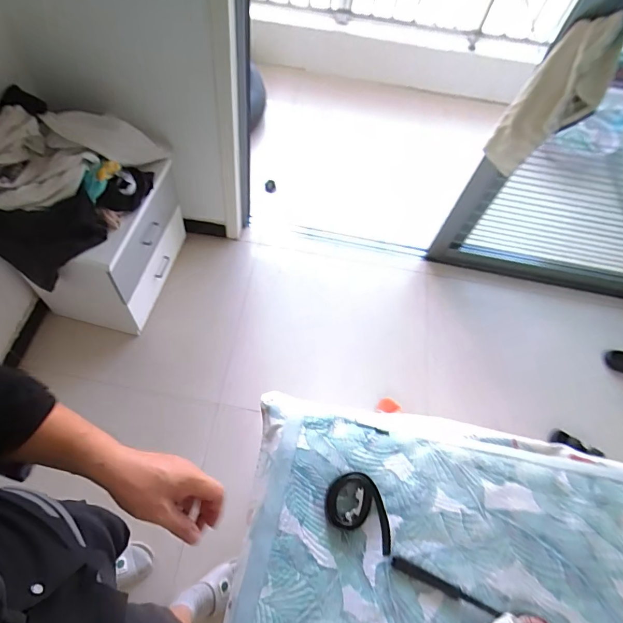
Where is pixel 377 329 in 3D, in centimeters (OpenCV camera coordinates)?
(29.8, 9.0, 193.2)

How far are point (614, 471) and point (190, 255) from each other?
1.653 metres

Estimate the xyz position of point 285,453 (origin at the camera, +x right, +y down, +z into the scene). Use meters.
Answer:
(-0.070, 0.362, 1.016)

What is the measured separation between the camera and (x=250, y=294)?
193.1cm

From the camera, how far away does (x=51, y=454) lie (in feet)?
1.351

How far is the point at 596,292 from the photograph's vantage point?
192.8cm

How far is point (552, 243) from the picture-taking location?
1.966 m

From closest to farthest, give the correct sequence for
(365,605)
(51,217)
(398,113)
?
(365,605), (51,217), (398,113)

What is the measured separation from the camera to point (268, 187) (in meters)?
2.100

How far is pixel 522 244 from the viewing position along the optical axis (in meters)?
1.918

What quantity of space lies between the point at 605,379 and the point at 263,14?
7.210 ft

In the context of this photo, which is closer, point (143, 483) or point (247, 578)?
point (143, 483)

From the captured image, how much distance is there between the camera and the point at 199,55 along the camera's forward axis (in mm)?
941

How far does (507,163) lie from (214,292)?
1.240 m

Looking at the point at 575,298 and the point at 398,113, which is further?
the point at 398,113

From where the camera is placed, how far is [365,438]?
1.062 m

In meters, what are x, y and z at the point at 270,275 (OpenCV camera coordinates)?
(-0.207, -0.168, 1.962)

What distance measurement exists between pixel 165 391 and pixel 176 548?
0.561 metres

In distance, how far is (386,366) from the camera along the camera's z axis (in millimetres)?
1876

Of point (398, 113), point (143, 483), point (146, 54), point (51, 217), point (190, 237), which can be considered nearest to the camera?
point (143, 483)

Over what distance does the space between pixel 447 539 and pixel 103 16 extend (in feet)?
4.473

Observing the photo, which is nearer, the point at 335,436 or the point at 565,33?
the point at 335,436

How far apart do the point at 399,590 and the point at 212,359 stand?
3.809ft
